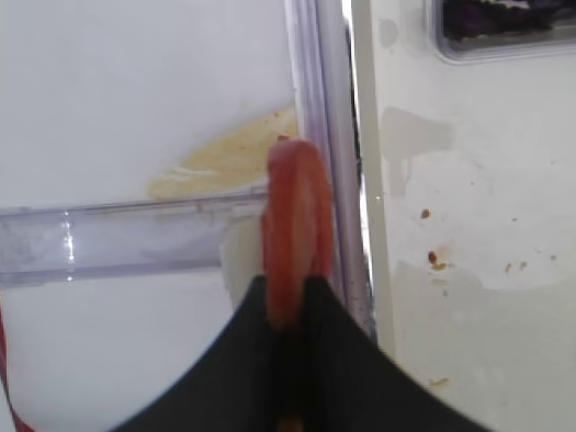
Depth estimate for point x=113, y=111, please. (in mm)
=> Maybe 229mm.
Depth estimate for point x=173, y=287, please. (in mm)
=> Maybe 252mm.
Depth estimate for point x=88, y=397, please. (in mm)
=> Maybe 277mm.
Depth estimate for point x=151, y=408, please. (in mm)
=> Maybe 70mm.
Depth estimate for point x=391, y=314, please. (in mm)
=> Maybe 243mm.
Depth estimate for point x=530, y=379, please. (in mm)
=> Maybe 246mm.
